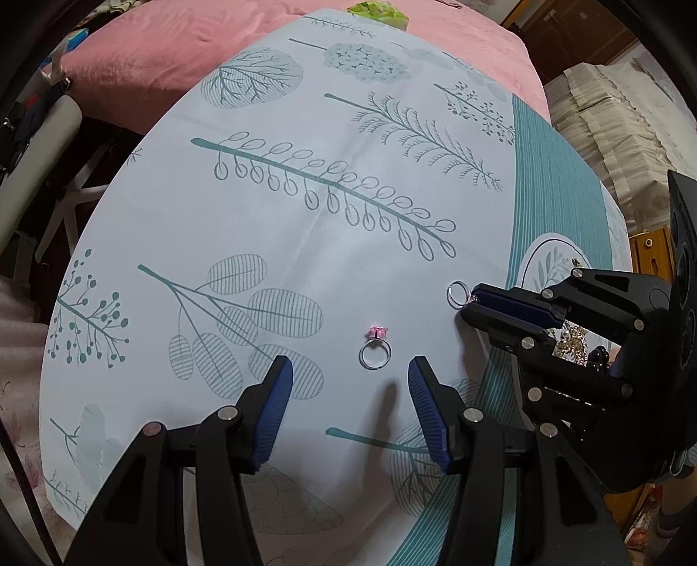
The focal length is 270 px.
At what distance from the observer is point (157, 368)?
0.11 metres

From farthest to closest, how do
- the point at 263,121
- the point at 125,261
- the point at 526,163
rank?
the point at 526,163
the point at 263,121
the point at 125,261

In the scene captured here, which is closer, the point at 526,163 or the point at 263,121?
the point at 263,121

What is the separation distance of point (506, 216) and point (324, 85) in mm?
183

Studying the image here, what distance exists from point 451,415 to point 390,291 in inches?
3.27

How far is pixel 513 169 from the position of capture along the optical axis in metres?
0.20

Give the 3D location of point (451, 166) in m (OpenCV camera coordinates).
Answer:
(0.080, -0.099, 0.178)

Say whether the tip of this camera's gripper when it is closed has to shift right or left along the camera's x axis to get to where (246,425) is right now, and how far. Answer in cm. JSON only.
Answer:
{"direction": "left", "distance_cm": 3.1}

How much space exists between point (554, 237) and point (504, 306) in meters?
0.14

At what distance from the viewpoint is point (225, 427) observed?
0.07 meters

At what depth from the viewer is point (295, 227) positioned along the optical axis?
142 millimetres

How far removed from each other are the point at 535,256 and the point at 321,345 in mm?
189

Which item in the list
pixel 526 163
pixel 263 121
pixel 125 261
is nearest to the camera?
pixel 125 261

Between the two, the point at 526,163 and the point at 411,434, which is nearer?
the point at 411,434

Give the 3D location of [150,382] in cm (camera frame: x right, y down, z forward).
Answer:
(-10.6, 4.7, 11.0)

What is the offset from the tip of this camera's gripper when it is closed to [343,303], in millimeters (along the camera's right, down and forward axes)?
(-2, -31, 11)

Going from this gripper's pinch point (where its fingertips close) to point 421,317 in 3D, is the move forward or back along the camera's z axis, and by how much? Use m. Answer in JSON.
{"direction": "forward", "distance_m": 0.020}

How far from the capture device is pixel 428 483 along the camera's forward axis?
0.13m

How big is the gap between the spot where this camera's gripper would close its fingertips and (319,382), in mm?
17

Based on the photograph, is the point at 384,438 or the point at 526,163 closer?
the point at 384,438

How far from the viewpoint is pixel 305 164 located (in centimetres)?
15.1

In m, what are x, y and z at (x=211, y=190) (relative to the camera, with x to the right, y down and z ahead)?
(-0.080, -0.062, 0.135)

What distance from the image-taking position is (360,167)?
0.520ft

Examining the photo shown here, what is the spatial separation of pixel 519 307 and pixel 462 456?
3.95 inches

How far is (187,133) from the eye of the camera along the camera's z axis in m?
0.14

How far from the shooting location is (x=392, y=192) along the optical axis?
0.527ft

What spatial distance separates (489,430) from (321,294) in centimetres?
10.2
